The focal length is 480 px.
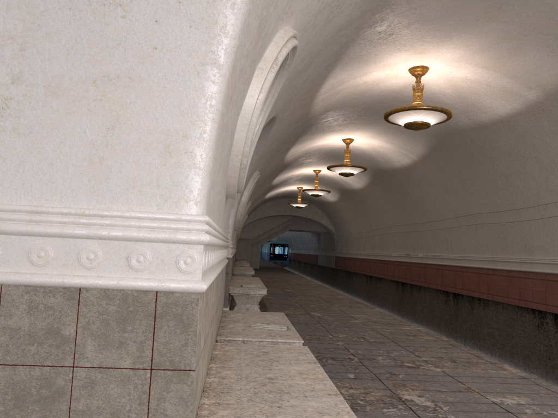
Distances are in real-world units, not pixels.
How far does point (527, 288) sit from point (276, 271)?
17.2 meters

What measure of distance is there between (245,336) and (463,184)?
28.7 ft

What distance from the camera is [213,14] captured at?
64.6 inches

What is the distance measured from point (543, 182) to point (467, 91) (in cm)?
210

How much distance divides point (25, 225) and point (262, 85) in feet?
5.28

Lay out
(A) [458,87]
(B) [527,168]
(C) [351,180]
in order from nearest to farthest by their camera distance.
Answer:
(A) [458,87] → (B) [527,168] → (C) [351,180]

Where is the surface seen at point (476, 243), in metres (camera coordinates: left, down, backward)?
(-4.54, 0.79, -11.10)

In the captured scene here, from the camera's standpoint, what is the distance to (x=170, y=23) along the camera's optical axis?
5.41 feet

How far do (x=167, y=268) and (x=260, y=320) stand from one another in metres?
2.72

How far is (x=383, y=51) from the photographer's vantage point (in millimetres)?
6538

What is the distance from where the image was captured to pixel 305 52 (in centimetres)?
459

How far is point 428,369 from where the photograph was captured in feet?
16.0

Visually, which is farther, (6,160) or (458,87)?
(458,87)

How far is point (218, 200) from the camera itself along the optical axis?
2468mm

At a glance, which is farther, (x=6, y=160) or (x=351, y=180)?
(x=351, y=180)

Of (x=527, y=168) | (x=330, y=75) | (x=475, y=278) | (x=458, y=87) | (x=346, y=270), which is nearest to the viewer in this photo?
(x=330, y=75)

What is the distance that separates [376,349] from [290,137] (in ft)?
16.4

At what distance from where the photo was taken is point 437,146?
10527 millimetres

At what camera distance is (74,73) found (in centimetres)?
164

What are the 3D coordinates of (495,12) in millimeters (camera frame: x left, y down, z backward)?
(-2504, -2283, -5602)

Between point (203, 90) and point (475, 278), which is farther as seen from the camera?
point (475, 278)

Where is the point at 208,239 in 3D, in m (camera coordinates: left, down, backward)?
(0.24, 0.10, -1.63)

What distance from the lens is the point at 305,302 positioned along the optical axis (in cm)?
1083
